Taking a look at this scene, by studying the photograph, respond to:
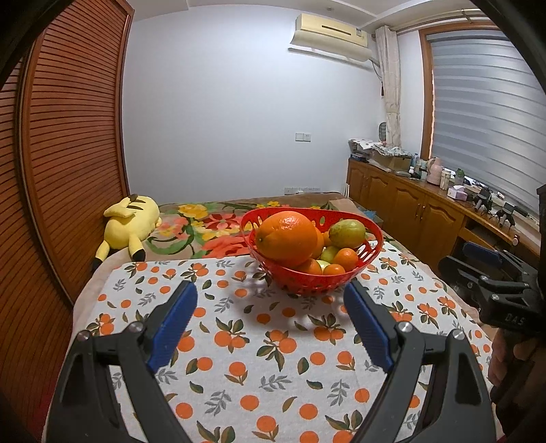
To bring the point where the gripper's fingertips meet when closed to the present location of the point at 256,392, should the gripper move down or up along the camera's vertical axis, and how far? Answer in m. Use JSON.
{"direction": "down", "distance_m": 0.159}

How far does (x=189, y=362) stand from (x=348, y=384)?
204 millimetres

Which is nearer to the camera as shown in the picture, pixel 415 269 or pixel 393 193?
pixel 415 269

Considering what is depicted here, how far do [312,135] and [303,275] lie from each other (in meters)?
2.158

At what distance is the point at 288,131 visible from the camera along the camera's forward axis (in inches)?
80.05

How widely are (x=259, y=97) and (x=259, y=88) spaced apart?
9.8 cm

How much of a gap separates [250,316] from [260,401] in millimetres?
139

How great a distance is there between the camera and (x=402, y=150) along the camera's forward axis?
5.550ft

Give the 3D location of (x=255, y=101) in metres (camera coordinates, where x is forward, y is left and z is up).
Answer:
(1.823, 0.155, 1.244)

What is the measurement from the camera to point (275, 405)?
6.80 inches

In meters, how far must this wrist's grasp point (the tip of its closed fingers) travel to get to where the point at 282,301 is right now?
0.222

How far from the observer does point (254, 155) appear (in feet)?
6.839

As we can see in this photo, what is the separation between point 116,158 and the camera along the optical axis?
0.892 meters

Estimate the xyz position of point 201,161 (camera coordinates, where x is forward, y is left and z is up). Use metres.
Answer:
(1.985, 0.715, 0.669)

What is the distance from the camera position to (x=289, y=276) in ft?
0.914

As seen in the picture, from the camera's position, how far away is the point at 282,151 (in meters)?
2.128

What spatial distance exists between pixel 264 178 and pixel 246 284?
1.963 meters

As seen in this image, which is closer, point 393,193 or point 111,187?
point 111,187

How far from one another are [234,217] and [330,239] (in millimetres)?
957

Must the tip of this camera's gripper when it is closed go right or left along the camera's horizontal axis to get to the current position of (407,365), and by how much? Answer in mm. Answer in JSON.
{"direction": "right", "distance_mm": 48}

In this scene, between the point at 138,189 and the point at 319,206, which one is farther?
the point at 138,189

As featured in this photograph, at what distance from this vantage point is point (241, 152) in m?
2.042

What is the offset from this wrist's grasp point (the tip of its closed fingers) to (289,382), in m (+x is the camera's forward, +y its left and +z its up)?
(0.072, -0.022, -0.155)

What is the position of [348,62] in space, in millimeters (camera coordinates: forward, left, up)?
(1737, -892, 1888)

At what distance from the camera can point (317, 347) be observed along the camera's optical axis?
250 mm

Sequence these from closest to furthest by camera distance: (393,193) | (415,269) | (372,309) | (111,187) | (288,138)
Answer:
1. (372,309)
2. (415,269)
3. (111,187)
4. (393,193)
5. (288,138)

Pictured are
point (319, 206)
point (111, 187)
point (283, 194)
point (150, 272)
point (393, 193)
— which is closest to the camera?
point (150, 272)
